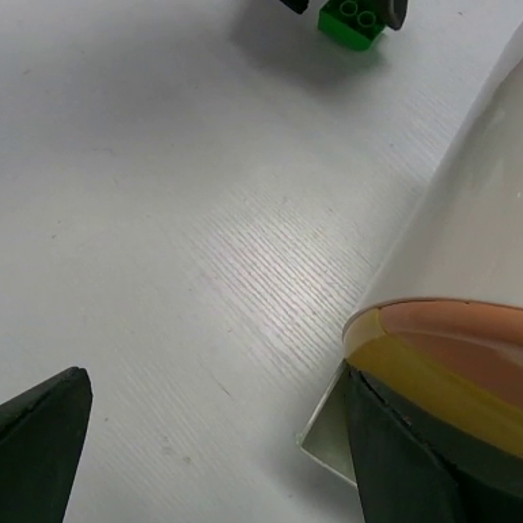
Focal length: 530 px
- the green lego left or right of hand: right
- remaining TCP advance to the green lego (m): 0.342
